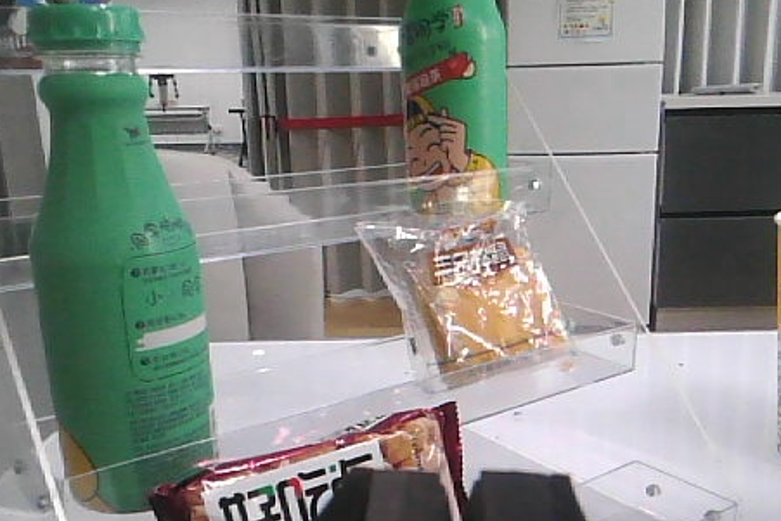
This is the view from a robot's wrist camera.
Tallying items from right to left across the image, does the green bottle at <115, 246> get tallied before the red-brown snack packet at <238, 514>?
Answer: No.
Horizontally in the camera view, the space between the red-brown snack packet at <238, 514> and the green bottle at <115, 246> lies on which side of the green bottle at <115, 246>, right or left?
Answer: Right.
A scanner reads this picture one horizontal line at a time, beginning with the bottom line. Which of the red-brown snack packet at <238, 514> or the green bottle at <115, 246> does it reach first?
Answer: The red-brown snack packet.
